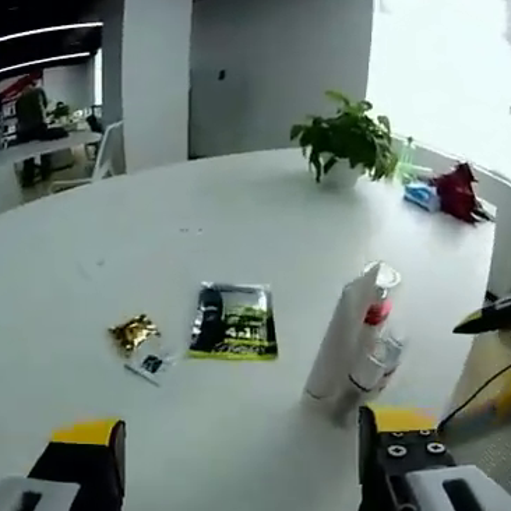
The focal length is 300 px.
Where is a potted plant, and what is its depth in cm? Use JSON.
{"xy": [346, 144], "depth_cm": 85.3}
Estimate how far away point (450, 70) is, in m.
1.35
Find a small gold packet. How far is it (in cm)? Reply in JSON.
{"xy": [136, 331], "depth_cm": 40.5}
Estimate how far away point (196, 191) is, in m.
0.89
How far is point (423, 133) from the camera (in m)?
1.78
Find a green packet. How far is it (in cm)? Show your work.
Position in the image: (235, 314)
Edges: (195, 319), (274, 324)
Size in pixels = sqrt((274 - 195)^2 + (324 - 319)^2) = 79 px
Real size ≈ 11.7 cm
Distance from the camera = focal length * real size / size in pixels = 300 * 11.7 / 79 = 44.4 cm
